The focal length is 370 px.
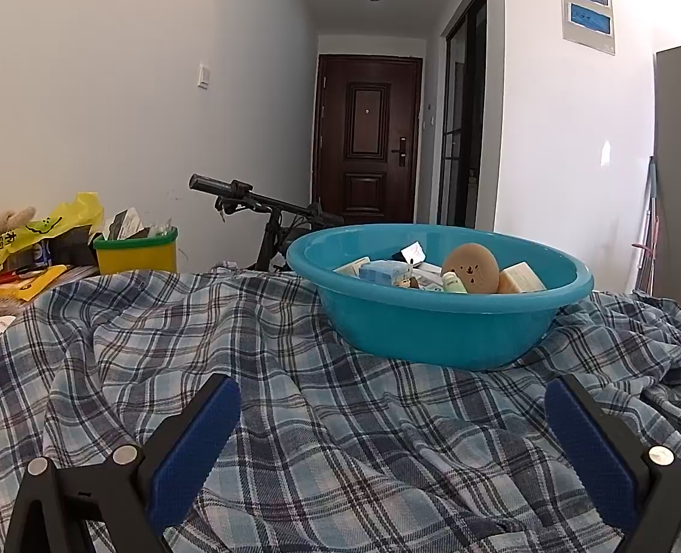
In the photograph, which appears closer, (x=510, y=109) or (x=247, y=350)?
(x=247, y=350)

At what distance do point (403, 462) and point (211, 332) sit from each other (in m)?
0.26

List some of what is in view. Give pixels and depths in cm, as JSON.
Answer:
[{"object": "plaid shirt", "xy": [334, 440], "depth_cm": 23.6}, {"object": "teal basin", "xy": [442, 327], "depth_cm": 28.7}, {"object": "round brown toy", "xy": [472, 270], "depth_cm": 41.0}, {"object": "yellow-green bin", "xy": [138, 252], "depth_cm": 49.2}]

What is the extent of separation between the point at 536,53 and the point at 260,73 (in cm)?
152.3

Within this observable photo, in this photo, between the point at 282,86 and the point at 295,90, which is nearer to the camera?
the point at 282,86

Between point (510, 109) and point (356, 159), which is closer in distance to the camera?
point (510, 109)

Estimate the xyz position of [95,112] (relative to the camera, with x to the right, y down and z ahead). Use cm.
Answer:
(-62.6, -39.2, 69.7)

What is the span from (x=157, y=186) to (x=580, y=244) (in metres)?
1.88

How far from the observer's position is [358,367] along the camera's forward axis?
333mm

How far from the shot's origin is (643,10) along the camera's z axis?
1.08 m

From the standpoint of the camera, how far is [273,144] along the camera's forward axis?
8.129 feet

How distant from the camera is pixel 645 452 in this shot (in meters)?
0.05

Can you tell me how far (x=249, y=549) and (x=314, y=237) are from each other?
375 mm

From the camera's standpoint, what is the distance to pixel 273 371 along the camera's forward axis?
1.018ft

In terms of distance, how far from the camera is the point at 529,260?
460 mm

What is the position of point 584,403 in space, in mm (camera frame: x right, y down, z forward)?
(61, 33, 74)

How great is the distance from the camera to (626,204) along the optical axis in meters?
1.47

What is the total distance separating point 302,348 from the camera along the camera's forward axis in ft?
1.23
